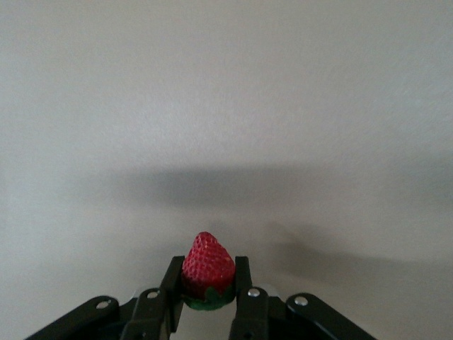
With the gripper opened to 1 centimetre, will the small strawberry fit between the fingers? Yes or no? no
How long is the small strawberry, as best you can tell in centimetres? Roughly is fine. Don't use digits. four centimetres
How far is the small strawberry from me, looking through this camera in centimetres? Roughly is fine. Don't use digits. fourteen centimetres
